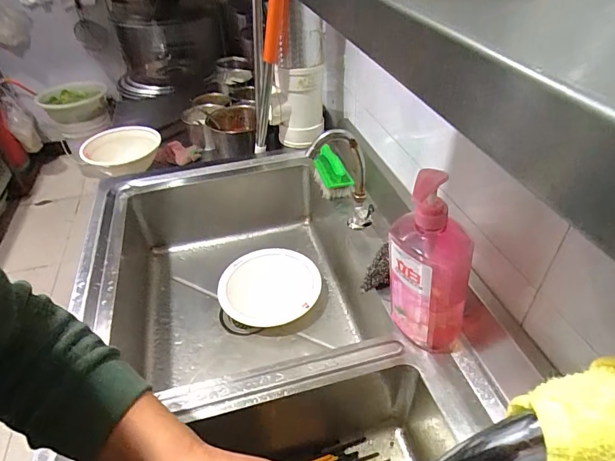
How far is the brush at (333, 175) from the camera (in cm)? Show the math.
Edges: (323, 144), (349, 196)
Physical span parallel to the image plane: about 12.4 cm
Span in pixels = sqrt((349 - 323)^2 + (196 - 144)^2) = 58 px
Focal length: about 410 px
Depth = focal length * physical span / span in pixels = 410 * 12.4 / 58 = 87.7 cm
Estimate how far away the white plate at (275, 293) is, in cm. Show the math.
Edges: (217, 286), (322, 286)
Physical span parallel to the image plane: about 22.0 cm
Span in pixels = 322 - 217 = 105 px
Depth = focal length * physical span / span in pixels = 410 * 22.0 / 105 = 85.9 cm
